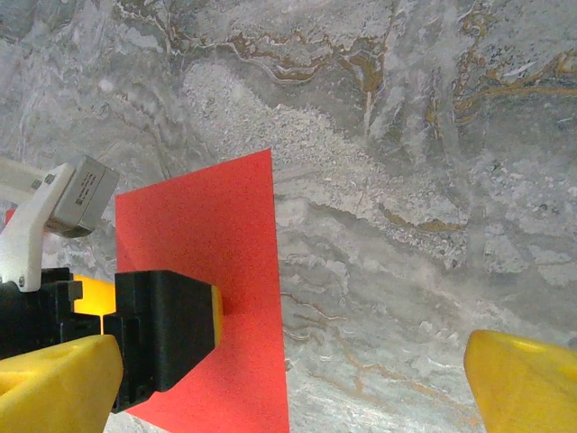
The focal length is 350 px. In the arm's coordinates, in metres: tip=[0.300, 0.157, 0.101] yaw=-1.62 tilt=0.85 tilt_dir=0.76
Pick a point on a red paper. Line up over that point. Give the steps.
Red paper: pixel (201, 225)
Going straight down, the gripper lands at: (412, 308)
Offset right in the image ≈ -0.149 m
Offset up in the image ≈ 0.047 m
Image right, in the arm's axes = (cos(yaw), sin(yaw)) = (cos(-1.62), sin(-1.62)) = (-0.049, -0.999)
Image up, in the arm's axes = (-sin(yaw), cos(yaw)) = (0.999, -0.049)
Move = offset right × image right + offset up × image up = -0.149 × (-0.049, -0.999) + 0.047 × (0.999, -0.049) = (0.054, 0.147) m
New position = tip + move = (0.300, 0.157) + (0.054, 0.147) = (0.354, 0.304) m
Length of the move = √(0.054² + 0.147²) = 0.157 m
Already lined up (within 0.02 m)? 0.157 ≥ 0.02, so no
